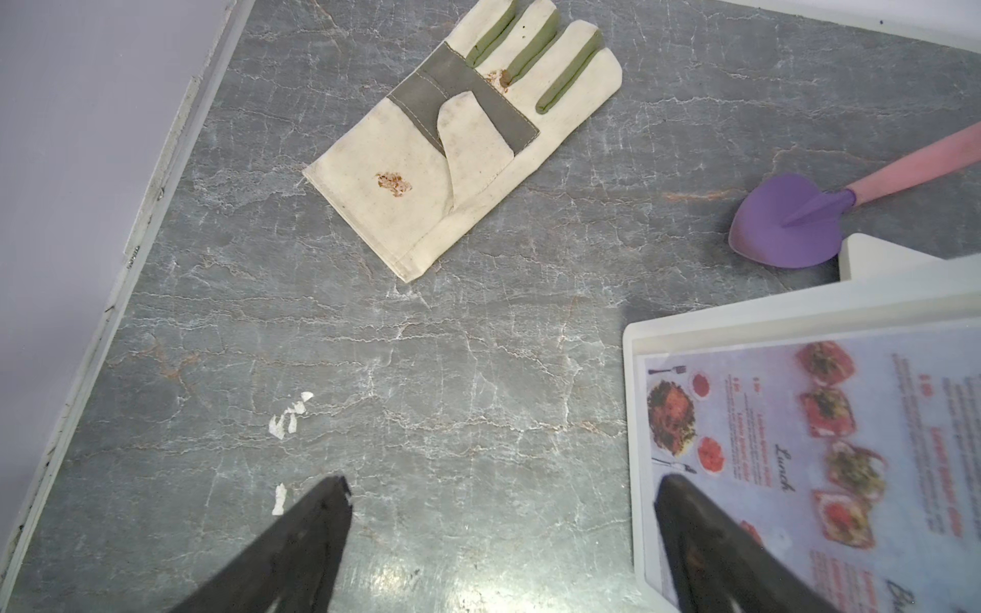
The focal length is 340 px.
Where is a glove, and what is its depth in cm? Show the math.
Pixel: (506, 88)
Edges: (356, 231), (558, 35)
Apparent size = sqrt((558 - 356)**2 + (231 - 35)**2) = 281 px
Real size ~ 23.9 cm
Depth = focal length * real size / apparent size = 340 * 23.9 / 281 = 28.9 cm
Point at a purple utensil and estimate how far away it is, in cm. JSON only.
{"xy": [785, 231], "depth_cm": 26.7}
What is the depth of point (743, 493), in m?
0.162
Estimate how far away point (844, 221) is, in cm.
28.0
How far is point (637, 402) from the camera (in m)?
0.241
